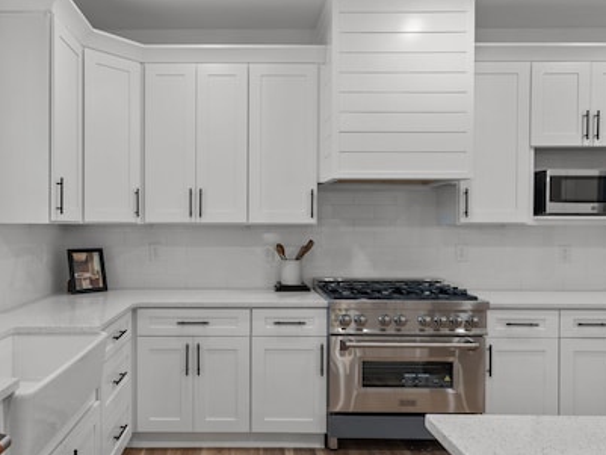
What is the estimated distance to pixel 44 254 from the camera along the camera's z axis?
3.21 m

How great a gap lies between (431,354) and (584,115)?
182cm

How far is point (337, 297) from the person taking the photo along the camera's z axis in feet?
10.7

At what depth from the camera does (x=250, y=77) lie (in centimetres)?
341

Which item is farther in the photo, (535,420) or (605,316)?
(605,316)

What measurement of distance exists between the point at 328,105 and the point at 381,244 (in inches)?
42.5

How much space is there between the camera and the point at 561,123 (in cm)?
363

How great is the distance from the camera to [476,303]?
324cm

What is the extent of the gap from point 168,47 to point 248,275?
1.61 metres

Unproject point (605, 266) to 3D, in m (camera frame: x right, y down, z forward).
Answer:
(2.09, 0.28, 4.01)

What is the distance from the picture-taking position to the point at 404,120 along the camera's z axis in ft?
10.9

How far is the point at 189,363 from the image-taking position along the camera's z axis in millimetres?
3098

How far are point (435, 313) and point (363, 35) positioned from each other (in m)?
1.69

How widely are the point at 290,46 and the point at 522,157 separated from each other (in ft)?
5.39

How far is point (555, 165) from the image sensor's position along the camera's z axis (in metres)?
3.91

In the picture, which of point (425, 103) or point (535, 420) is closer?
point (535, 420)

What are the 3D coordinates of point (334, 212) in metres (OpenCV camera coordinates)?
(0.21, -0.10, 3.82)

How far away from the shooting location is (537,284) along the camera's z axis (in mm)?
3965

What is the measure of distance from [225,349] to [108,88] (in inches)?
68.0

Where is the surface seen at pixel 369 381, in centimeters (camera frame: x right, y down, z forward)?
(38, 91, 319)
